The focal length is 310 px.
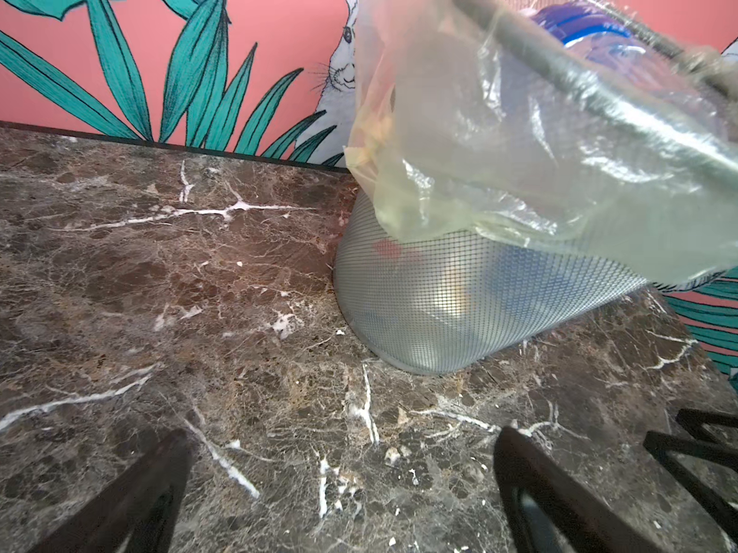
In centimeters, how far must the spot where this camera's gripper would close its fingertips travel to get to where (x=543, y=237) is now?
12.7

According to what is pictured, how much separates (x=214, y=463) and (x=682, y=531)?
1.634 feet

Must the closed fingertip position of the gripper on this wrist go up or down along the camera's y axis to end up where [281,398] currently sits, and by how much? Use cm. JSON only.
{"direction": "down", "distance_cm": 6.0}

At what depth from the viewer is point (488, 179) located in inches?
5.77

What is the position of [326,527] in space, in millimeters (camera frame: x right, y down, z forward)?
(-36, 191, 256)

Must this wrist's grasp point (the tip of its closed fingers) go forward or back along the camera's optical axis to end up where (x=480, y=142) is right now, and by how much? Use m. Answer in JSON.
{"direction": "forward", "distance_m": 0.044}

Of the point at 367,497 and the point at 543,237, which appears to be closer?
the point at 543,237

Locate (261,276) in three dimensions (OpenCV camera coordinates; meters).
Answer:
(-0.125, 0.000, 0.348)

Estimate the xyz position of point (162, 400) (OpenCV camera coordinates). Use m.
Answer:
(-0.178, 0.100, 0.253)

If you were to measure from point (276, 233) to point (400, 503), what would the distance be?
0.979ft

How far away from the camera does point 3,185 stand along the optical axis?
287 millimetres

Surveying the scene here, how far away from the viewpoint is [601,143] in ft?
0.40

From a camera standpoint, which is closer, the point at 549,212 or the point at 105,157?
the point at 549,212

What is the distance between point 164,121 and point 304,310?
1.044 feet

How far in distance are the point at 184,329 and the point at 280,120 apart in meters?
0.31

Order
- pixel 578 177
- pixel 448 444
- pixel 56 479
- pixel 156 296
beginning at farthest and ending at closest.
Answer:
pixel 448 444 → pixel 156 296 → pixel 56 479 → pixel 578 177

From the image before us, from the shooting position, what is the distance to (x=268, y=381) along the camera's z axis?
29.4 cm

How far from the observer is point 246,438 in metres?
0.26

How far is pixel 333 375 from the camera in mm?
321

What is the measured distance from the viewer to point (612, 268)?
0.581 feet

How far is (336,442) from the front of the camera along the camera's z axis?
0.29 metres

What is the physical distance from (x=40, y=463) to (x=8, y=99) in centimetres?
40.0

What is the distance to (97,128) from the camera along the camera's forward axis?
14.97 inches

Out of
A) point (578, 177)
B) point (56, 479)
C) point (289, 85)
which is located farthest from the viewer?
point (289, 85)

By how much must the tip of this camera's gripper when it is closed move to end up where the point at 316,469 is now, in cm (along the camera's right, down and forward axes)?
(-3.7, 11.0, 17.8)

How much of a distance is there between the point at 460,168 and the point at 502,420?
0.31 m

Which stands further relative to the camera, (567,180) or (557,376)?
(557,376)
